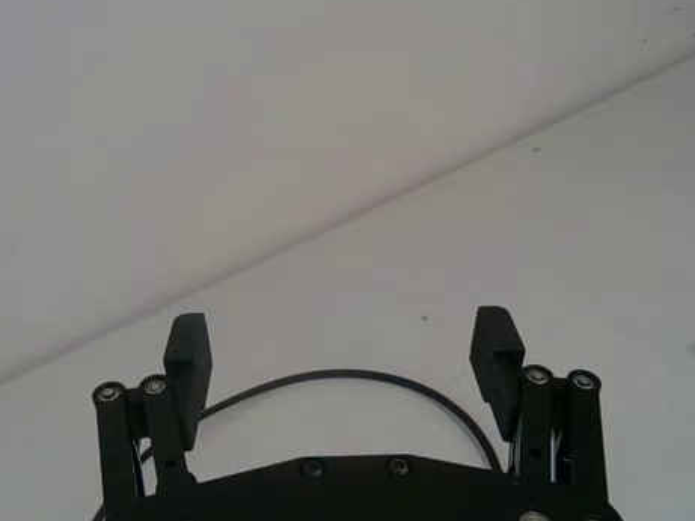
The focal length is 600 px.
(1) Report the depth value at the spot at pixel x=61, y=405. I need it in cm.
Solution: 41 cm.
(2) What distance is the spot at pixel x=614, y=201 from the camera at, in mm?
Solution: 530 mm.
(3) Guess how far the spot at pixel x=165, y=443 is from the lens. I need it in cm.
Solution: 13 cm.
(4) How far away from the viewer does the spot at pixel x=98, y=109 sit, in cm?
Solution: 41 cm.
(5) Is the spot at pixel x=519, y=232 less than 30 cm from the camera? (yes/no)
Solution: No.
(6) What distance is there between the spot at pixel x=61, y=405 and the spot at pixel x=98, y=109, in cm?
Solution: 21 cm.
